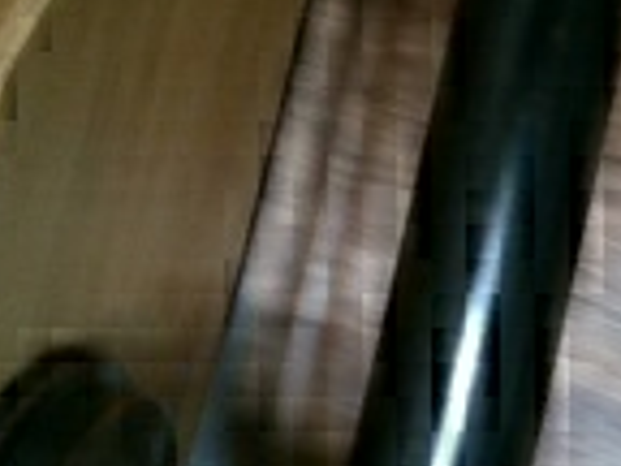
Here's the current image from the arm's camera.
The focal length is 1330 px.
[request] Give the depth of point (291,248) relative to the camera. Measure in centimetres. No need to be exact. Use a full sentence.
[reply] Along the camera's viewing axis, point (291,248) is 23 cm out.
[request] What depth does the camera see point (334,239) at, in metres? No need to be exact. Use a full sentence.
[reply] Along the camera's viewing axis, point (334,239) is 0.23 m out.
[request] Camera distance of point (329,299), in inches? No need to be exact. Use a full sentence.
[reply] From the lens, point (329,299) is about 9 in away.
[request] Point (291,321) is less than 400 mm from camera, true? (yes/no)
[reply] Yes.
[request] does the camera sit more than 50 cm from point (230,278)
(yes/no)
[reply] No.
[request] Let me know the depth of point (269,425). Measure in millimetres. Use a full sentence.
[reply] Point (269,425) lies at roughly 231 mm from the camera.
